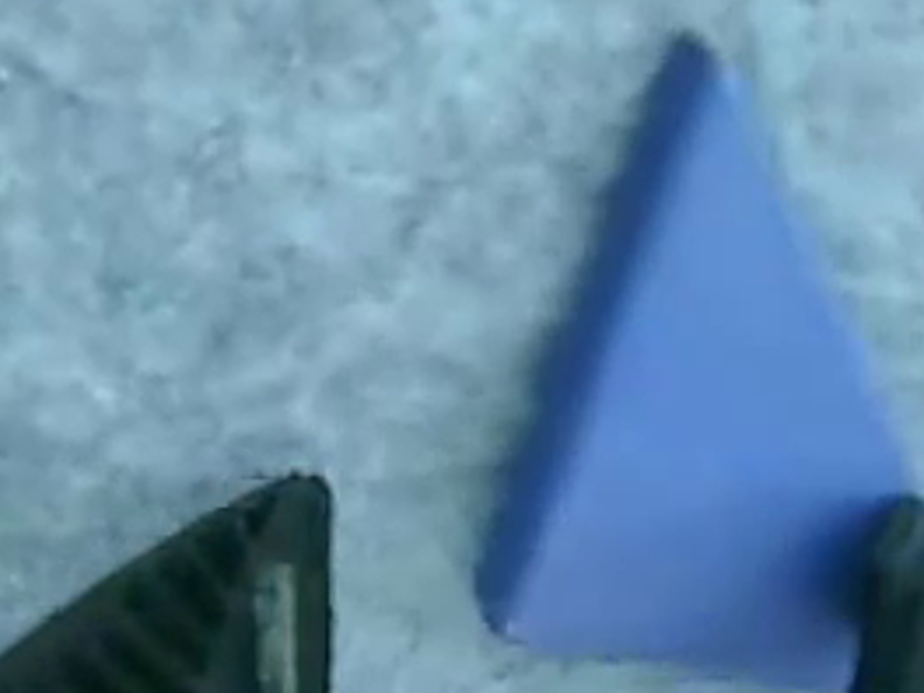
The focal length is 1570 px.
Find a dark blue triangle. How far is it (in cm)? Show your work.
Position in the image: (712, 463)
Edges: (569, 328), (898, 438)
Apparent size = sqrt((898 - 569)**2 + (438 - 328)**2) = 347 px
True size ~ 2.7 cm
Distance = focal length * true size / apparent size = 1570 * 2.7 / 347 = 12.2 cm
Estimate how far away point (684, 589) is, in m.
0.124
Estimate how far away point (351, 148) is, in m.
0.116
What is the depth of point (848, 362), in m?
0.118
